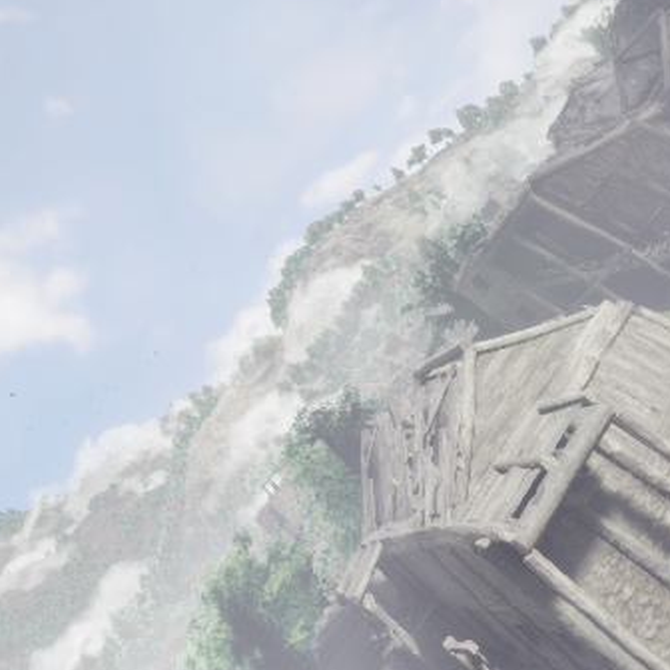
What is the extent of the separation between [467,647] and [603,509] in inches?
265

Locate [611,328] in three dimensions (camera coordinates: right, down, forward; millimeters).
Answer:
(8350, -351, 21965)

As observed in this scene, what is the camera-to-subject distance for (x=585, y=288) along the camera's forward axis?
3806 cm

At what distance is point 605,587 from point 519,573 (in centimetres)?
227

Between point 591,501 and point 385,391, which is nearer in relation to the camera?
point 591,501

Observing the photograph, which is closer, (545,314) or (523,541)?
(523,541)

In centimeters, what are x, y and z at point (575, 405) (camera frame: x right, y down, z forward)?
(628, 181, 1906)

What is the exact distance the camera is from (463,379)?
2061 cm

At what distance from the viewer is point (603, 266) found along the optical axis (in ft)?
121

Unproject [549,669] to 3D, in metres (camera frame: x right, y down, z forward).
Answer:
(6.43, 10.40, 22.63)

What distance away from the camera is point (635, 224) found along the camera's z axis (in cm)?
3581

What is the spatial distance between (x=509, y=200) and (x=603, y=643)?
967 inches

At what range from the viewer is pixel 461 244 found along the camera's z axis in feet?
155

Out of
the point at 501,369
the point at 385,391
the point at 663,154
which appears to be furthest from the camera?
the point at 385,391

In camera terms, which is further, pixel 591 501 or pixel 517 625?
pixel 517 625

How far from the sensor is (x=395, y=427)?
2812 centimetres

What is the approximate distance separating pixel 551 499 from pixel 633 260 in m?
21.1

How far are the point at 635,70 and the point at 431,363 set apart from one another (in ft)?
189

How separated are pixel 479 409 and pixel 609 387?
13.2ft

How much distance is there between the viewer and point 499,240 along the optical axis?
36814 mm

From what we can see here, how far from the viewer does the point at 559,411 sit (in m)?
19.7

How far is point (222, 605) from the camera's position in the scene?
3748 cm

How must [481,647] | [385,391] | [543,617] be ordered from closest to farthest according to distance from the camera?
[543,617], [481,647], [385,391]
